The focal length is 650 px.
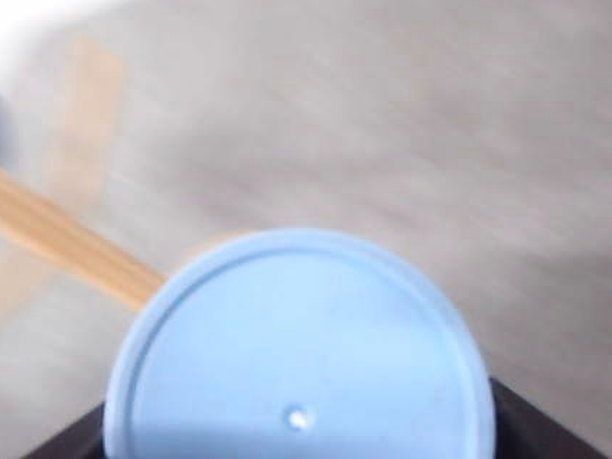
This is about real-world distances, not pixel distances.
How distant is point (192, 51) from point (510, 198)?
441mm

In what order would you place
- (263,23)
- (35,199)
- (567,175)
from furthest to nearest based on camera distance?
(263,23) > (567,175) > (35,199)

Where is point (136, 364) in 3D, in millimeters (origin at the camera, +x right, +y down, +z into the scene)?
(-25, 20, 97)

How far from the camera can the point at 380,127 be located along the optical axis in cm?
45.0

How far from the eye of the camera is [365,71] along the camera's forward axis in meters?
0.49

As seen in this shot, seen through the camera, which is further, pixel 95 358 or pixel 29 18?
pixel 29 18

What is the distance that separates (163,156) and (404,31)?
0.829 feet

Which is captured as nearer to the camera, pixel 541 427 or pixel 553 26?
pixel 541 427

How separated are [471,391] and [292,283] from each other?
0.03 metres

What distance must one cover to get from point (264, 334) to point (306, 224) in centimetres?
34.8

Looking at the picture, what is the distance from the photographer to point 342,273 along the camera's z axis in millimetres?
99

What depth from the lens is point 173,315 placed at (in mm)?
99

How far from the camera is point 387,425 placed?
0.302 ft

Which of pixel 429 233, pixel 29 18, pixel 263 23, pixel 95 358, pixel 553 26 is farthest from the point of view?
pixel 29 18

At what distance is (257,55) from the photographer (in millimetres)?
606

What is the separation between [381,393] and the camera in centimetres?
9.3

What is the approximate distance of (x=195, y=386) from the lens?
95 mm

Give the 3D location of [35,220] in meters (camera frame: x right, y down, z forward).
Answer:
(-0.123, -0.004, 0.297)

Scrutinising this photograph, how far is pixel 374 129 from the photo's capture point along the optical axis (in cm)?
45.3

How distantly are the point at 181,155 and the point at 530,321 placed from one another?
1.239 ft

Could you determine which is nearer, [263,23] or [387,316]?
[387,316]

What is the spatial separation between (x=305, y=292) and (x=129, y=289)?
0.835 ft

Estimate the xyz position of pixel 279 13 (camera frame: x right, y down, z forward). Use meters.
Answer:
(-0.025, -0.203, 0.622)
